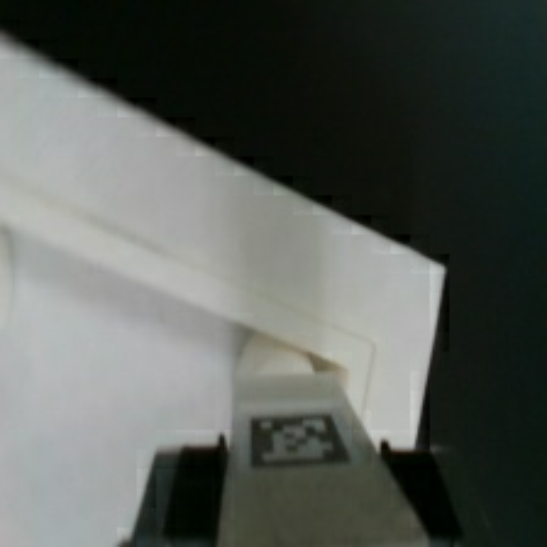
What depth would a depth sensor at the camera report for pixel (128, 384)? About 148 millimetres
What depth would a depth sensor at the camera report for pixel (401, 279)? About 131 millimetres
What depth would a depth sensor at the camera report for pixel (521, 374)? About 174 millimetres
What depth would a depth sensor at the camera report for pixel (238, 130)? About 146 millimetres
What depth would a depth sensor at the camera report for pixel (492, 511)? About 178 millimetres
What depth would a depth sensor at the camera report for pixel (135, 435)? About 151 millimetres
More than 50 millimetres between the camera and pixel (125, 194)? Yes
